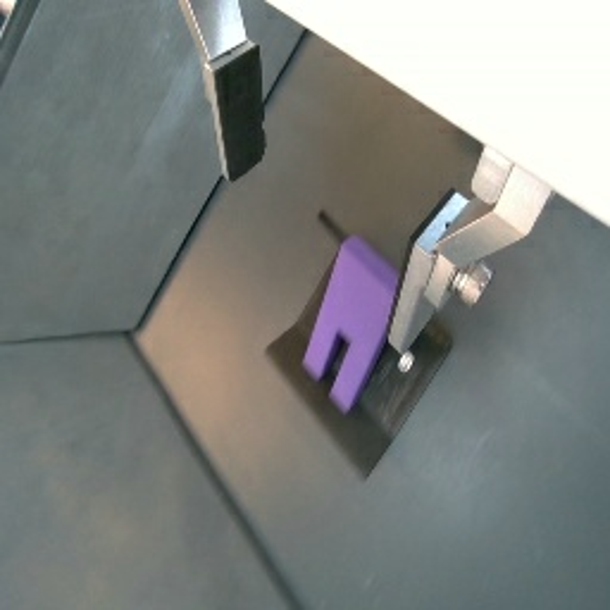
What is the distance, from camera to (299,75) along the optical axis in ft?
1.296

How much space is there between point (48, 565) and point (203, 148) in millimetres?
327

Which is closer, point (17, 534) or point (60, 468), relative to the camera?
point (17, 534)

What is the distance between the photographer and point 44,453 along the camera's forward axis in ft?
1.185

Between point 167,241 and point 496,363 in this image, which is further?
point 167,241

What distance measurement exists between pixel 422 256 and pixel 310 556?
0.299 metres

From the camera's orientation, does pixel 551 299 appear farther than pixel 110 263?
No

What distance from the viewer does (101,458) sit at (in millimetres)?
369

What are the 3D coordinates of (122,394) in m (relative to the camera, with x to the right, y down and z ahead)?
(-0.193, 0.074, 0.407)

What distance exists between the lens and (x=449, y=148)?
329 millimetres

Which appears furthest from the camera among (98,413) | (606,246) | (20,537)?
(98,413)

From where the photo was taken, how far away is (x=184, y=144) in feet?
1.300

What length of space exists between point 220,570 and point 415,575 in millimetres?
172

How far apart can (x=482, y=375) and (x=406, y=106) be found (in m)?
0.195

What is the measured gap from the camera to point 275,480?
1.180 feet

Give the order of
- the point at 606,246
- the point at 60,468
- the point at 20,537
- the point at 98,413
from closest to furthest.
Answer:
the point at 606,246, the point at 20,537, the point at 60,468, the point at 98,413

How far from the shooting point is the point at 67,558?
1.055 ft

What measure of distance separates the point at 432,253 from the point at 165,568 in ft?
1.094

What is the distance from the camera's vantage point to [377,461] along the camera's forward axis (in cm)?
30.1

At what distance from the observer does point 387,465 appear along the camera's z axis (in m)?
0.322

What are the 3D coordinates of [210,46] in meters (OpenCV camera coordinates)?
(-0.031, -0.070, 0.132)

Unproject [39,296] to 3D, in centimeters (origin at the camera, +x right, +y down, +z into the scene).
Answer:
(-28.8, -0.7, 41.0)
